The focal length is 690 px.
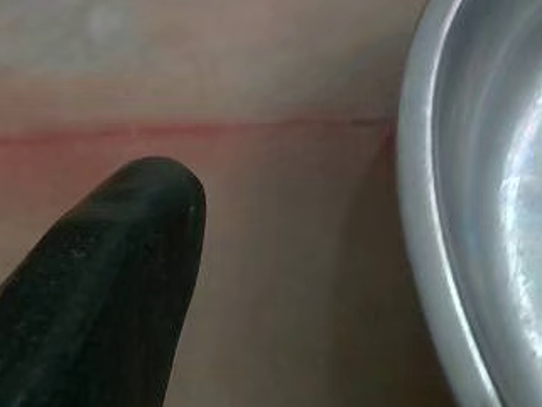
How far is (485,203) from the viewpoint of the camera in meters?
0.132

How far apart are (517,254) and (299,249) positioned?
0.138 ft

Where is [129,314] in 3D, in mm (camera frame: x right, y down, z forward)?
(-14, 11, 74)

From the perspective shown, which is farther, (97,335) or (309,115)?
(309,115)

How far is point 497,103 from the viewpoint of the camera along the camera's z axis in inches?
5.57

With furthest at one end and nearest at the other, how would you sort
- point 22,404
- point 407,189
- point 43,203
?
point 43,203, point 407,189, point 22,404

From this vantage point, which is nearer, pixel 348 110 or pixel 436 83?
pixel 436 83

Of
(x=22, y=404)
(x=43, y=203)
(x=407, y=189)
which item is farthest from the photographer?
(x=43, y=203)

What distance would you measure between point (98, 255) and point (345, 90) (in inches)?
3.59

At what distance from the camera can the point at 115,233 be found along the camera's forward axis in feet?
0.252

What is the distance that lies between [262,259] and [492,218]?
0.149ft

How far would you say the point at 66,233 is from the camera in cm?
7.6

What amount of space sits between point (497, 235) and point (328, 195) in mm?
34

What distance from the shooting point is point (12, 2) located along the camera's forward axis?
16.2cm

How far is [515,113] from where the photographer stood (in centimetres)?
14.4

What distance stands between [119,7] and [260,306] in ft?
0.274

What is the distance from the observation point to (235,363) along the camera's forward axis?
0.385ft

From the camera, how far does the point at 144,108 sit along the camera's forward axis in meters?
0.149

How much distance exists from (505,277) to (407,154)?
0.041m

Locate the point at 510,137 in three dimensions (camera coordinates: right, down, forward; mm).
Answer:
(52, -14, 142)

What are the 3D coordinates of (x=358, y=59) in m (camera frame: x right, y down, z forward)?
(0.021, -0.034, 0.158)

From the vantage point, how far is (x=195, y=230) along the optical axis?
0.308ft

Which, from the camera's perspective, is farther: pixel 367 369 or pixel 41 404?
pixel 367 369
